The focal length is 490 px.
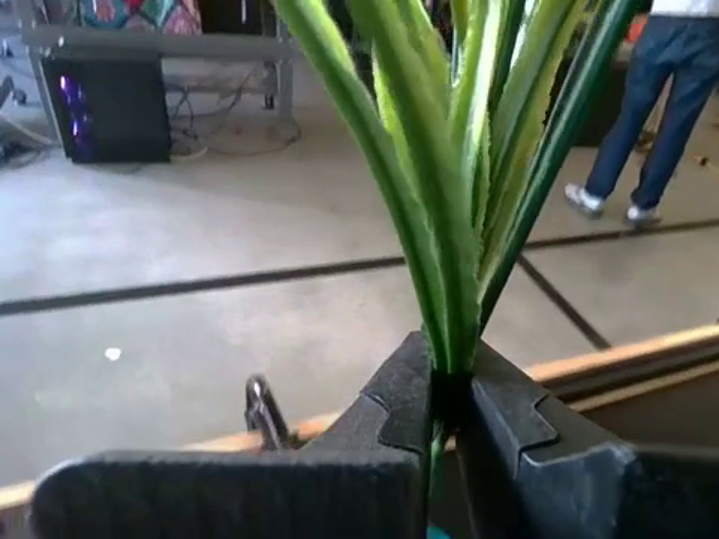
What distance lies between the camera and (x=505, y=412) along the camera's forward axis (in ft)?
0.219

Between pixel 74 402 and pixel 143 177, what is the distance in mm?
1374

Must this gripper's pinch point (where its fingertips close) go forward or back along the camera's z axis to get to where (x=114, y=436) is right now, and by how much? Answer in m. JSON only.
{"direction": "forward", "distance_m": 1.209}

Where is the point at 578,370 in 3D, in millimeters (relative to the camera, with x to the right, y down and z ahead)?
(190, 87, 403)

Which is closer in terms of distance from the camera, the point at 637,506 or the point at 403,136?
the point at 637,506

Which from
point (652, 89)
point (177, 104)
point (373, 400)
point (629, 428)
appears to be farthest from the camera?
point (177, 104)

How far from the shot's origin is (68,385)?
1.442 metres

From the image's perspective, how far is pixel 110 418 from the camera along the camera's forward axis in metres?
1.362

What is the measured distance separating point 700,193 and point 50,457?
3.573m

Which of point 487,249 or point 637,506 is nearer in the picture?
point 637,506

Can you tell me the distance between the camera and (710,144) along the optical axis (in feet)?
12.389

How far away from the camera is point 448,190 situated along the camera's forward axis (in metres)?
0.080

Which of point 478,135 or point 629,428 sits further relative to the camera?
point 629,428

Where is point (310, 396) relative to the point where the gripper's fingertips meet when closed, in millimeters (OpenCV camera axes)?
(-161, 358, 1355)

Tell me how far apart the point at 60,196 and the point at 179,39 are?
103.0cm

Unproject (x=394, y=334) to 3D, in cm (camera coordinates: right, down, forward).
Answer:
(12.7, 22.9, 170.4)

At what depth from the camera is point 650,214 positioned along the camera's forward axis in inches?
97.20

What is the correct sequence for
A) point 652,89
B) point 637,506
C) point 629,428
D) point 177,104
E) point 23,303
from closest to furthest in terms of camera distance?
point 637,506, point 629,428, point 23,303, point 652,89, point 177,104

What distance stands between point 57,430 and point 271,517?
1561 millimetres

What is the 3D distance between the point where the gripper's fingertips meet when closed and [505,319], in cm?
180.3

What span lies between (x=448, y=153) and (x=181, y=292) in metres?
1.846

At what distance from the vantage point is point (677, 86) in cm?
201.6

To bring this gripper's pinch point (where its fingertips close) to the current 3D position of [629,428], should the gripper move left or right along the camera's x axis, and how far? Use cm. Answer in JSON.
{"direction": "right", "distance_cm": 20.0}

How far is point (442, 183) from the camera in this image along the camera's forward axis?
80 mm

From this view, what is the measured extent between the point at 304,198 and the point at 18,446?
153.2 centimetres

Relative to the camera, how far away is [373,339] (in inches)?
65.98

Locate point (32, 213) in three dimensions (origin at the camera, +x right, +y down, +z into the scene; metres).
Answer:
(-1.365, -0.235, 2.136)
